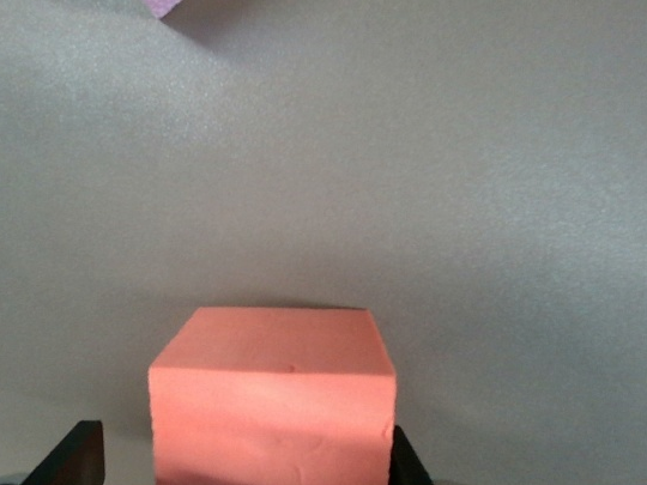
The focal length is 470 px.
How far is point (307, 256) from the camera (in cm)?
16.7
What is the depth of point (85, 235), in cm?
17.2
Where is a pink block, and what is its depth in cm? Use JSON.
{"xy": [272, 399], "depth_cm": 11.6}
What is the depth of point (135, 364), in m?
0.181
